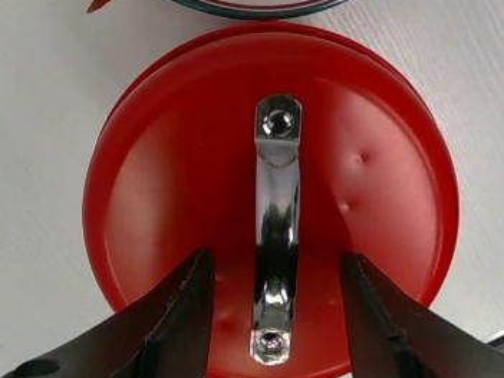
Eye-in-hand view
Of the two ends of the x-interval covering the shiny metal handle and the red lid, which, right or left, is set by the shiny metal handle?
right
In the camera's view, should the gripper head right or left to get from the red lid to the shiny metal handle?
right
